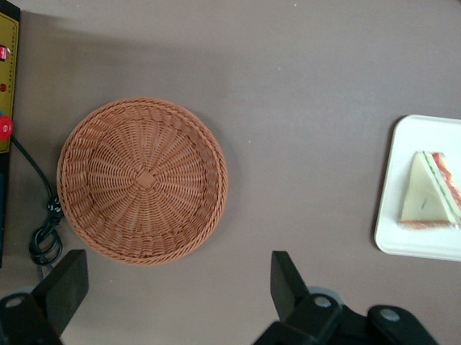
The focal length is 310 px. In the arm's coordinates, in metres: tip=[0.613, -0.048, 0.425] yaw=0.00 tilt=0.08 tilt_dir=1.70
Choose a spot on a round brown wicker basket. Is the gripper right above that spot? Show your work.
Round brown wicker basket: at (143, 180)
Where the gripper would land: (199, 164)
Offset right in the picture ≈ -0.103 m
Offset up in the picture ≈ -0.031 m
Picture right, in the arm's axes = (cos(yaw), sin(yaw)) = (cos(0.00), sin(0.00)) = (1.000, 0.000)
Picture up, in the arm's axes = (-sin(yaw), cos(yaw)) = (0.000, 1.000)
Move = offset right × picture right + offset up × picture up = -0.103 × (1.000, 0.000) + (-0.031) × (0.000, 1.000) = (-0.103, -0.031) m
Target = tip + move = (0.613, -0.048) + (-0.103, -0.031) = (0.510, -0.079) m
Length of the move = √((-0.103)² + (-0.031)²) = 0.108 m
Lined up (within 0.02 m)? 0.108 ≥ 0.02, so no
